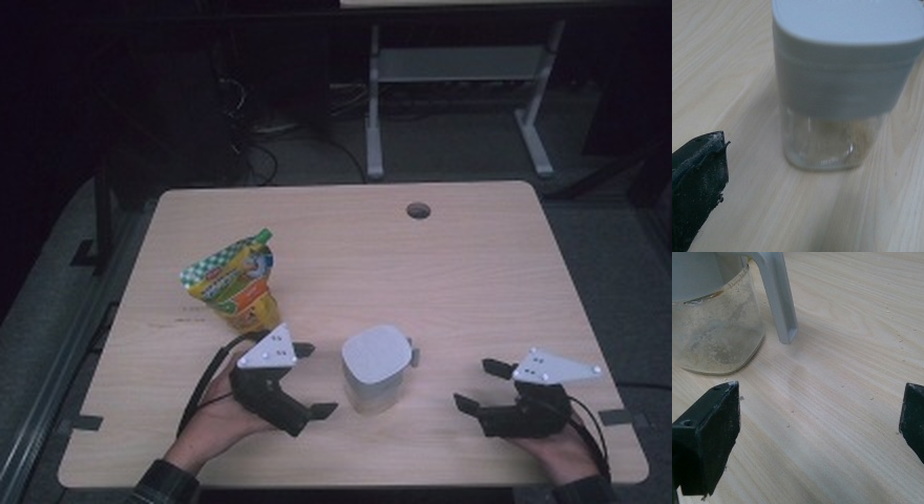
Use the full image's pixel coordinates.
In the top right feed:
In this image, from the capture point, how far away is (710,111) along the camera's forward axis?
21.5 cm

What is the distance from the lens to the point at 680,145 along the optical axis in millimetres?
193

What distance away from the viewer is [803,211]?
15.9cm

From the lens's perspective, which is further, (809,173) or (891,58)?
(809,173)

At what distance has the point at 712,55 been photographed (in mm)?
268

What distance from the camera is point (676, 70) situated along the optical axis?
0.250 metres

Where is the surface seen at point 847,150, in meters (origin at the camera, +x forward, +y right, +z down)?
(0.182, 0.041, 0.020)

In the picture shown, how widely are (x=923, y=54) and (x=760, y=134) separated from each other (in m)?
0.225

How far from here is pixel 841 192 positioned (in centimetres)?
16.7

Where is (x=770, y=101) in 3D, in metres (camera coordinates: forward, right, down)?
(0.223, -0.027, -0.024)

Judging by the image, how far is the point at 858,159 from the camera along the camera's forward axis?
181 millimetres

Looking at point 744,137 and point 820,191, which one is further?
point 744,137

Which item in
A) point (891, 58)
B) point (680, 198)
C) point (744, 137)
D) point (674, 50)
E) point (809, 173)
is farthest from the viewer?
point (674, 50)

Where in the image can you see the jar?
[841,89]

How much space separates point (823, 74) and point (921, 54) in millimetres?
234

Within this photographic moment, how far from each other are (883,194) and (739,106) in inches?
5.81

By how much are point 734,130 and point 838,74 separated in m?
0.129

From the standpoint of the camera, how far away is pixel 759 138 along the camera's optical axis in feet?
0.645
